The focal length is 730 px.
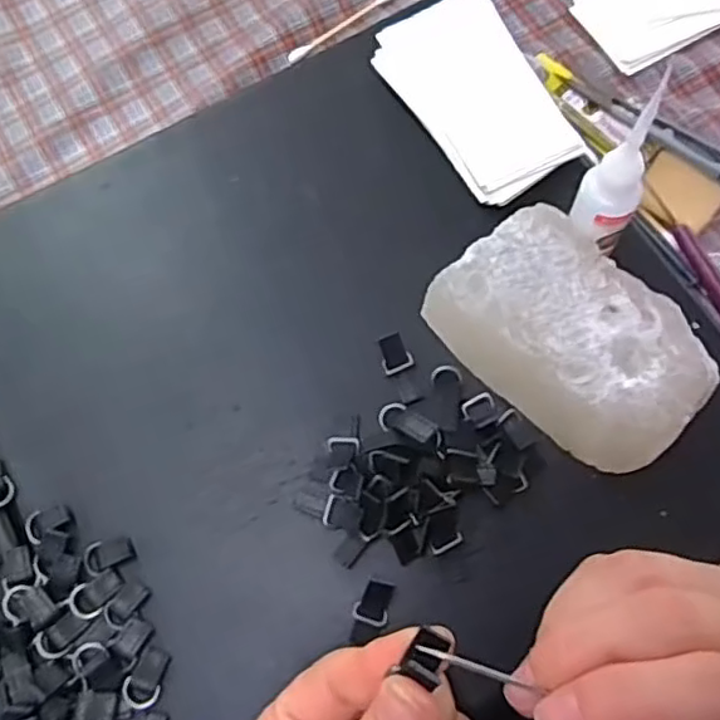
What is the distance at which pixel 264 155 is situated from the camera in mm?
363

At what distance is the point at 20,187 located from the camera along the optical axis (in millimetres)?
382

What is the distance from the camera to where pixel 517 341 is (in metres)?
0.29

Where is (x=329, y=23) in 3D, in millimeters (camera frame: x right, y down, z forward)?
(-17, -187, 407)

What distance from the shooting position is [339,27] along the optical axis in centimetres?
40.7

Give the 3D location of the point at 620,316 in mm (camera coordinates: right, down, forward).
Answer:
(103, -17, 285)

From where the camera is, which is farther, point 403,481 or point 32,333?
point 32,333

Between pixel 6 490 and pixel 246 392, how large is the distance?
108mm

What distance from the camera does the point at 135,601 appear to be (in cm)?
29.0

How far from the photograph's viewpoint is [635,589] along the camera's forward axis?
0.19 metres

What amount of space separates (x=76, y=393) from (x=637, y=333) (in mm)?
240

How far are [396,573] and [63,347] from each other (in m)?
0.18

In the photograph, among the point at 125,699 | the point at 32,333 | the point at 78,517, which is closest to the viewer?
the point at 125,699

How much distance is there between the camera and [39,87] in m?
0.40

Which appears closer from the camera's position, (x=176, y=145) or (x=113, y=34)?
(x=176, y=145)

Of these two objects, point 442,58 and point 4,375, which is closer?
point 4,375

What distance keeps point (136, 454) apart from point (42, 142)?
0.19 m

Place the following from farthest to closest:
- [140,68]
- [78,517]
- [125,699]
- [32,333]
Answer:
[140,68] → [32,333] → [78,517] → [125,699]

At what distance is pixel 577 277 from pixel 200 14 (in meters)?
0.27

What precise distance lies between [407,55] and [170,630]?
0.935 ft

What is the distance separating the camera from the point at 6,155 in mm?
390

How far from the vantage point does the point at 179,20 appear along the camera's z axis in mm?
412

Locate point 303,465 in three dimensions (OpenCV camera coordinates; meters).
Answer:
(-0.024, 0.046, 0.313)
